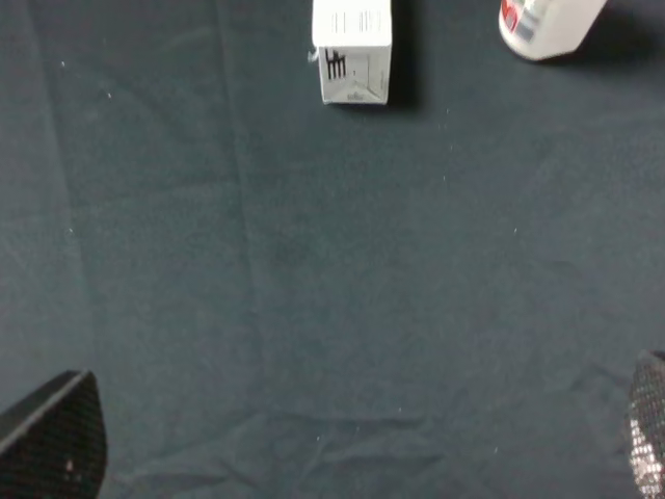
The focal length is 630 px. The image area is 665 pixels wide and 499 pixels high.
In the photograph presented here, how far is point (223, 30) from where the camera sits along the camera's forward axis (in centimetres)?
41.8

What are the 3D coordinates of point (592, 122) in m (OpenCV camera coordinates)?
(0.160, -0.082, 0.400)

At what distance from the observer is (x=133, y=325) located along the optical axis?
357mm

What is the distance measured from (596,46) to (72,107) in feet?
1.114

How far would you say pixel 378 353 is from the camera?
0.353 meters

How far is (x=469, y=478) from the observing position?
334 mm

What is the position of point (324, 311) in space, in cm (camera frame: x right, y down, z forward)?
(-0.8, 3.3, 36.0)

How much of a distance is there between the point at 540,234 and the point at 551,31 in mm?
122

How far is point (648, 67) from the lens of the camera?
41.2 centimetres

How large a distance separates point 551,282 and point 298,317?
0.484 feet

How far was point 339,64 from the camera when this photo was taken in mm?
360

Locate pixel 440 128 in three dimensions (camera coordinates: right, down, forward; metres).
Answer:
(0.064, -0.079, 0.398)

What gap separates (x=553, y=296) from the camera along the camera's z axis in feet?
1.196

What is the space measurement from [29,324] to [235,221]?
0.419ft

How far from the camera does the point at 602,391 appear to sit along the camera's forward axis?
1.142 feet

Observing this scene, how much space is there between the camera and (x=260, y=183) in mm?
385

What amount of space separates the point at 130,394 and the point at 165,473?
0.152ft

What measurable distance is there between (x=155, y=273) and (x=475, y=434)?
0.200m
